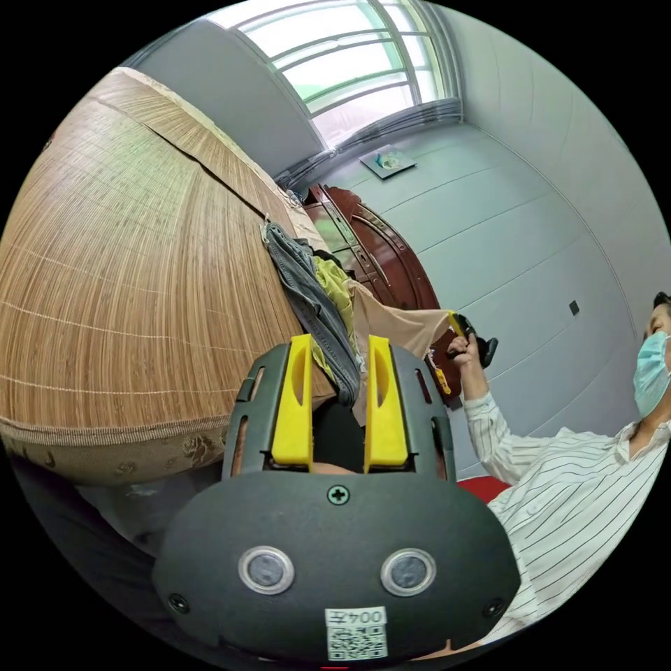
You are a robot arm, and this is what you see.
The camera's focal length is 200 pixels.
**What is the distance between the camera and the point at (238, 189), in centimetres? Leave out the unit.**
66.9

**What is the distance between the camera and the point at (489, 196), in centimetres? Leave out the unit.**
143.7

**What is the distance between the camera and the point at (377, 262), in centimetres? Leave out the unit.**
160.1

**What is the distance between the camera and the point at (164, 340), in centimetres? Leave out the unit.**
20.8

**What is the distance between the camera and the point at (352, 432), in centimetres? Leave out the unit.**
51.4

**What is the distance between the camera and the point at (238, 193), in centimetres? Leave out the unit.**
64.5

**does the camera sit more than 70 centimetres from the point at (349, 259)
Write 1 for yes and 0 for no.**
1

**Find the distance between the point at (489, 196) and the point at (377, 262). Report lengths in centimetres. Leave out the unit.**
166.1

